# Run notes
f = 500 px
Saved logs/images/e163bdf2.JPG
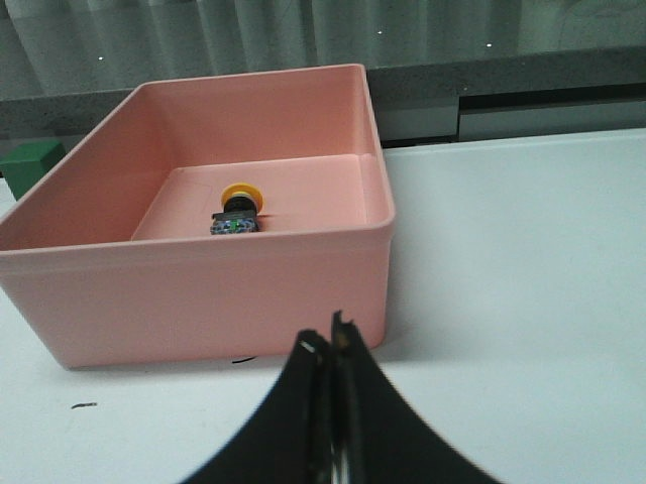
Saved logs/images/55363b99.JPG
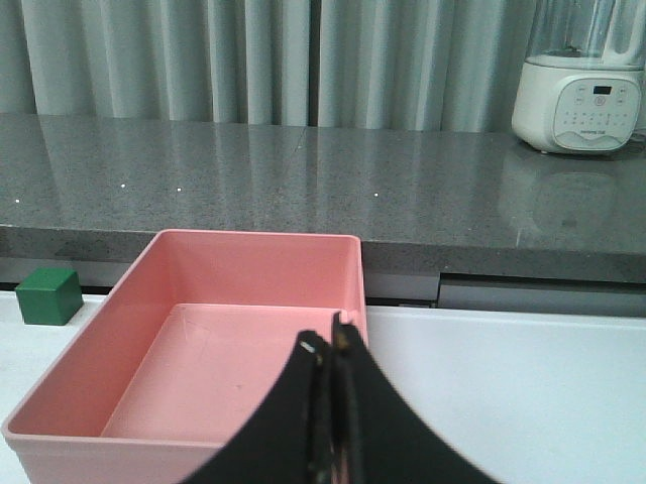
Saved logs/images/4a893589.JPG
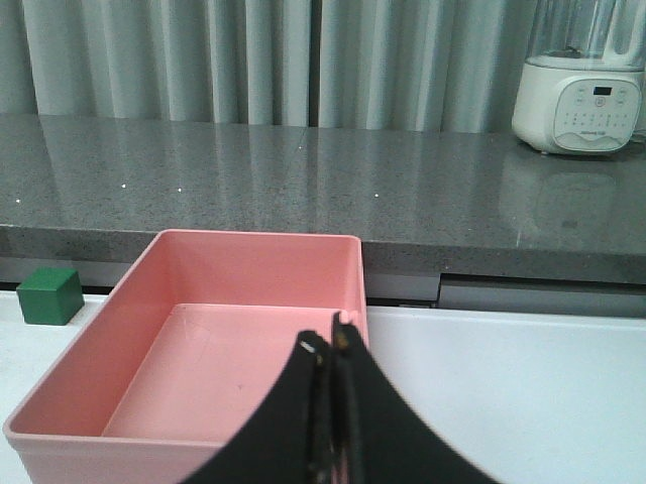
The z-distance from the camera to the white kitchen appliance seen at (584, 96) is 91.0 centimetres.
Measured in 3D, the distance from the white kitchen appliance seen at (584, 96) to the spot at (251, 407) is 81.2 centimetres.
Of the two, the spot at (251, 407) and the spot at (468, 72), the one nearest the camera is the spot at (251, 407).
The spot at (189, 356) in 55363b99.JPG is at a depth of 53.4 centimetres.
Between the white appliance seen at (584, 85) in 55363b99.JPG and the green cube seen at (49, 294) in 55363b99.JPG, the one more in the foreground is the green cube.
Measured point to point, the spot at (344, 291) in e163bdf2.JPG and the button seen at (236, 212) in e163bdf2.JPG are 16.6 centimetres apart.
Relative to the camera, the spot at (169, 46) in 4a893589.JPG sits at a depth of 114.0 centimetres.
